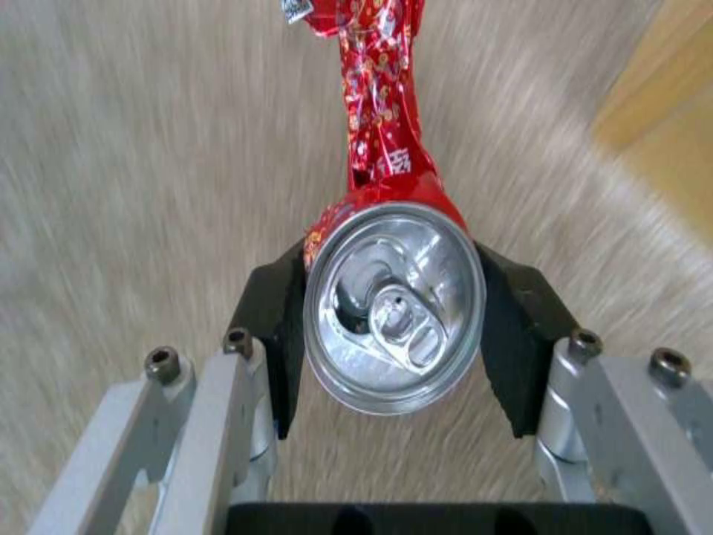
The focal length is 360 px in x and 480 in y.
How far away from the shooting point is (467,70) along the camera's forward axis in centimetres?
19.4

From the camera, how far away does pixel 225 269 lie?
180 millimetres

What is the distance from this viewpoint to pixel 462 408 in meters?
0.174

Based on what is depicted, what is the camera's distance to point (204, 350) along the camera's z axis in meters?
0.175

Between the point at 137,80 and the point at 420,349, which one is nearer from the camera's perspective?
the point at 420,349

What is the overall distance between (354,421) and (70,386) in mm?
136

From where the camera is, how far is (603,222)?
18.5 centimetres

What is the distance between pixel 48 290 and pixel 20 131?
0.216ft

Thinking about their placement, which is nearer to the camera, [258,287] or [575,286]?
[258,287]

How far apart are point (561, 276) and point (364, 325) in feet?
0.401

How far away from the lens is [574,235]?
0.184 m

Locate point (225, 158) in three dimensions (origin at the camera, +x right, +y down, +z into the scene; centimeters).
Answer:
(-6.8, -4.2, 18.7)

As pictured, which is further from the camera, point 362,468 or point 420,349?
point 362,468

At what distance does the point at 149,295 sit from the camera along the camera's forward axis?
7.02 inches

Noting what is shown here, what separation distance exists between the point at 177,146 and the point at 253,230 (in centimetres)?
5.3

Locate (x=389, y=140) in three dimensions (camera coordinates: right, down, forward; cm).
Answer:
(1.1, -3.0, 11.7)

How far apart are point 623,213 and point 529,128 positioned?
0.058m

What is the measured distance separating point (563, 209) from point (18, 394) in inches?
10.90

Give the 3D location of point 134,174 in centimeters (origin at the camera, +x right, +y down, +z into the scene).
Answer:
(-11.4, -3.5, 18.5)

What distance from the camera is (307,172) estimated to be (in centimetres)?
18.6

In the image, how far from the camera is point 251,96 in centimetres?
19.1
